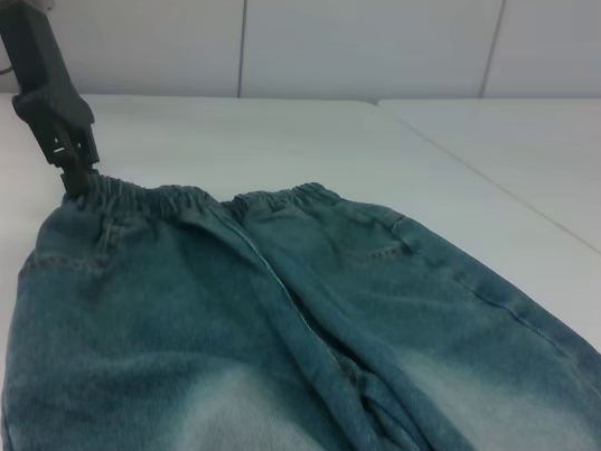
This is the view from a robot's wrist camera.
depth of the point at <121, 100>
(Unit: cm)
86.9 centimetres
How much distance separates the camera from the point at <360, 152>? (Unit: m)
0.786 metres
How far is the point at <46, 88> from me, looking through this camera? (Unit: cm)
53.5 centimetres
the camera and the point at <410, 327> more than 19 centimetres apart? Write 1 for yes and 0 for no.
1
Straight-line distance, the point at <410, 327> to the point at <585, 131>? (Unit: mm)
636 millimetres
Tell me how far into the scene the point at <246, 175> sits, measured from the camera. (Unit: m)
0.687 metres
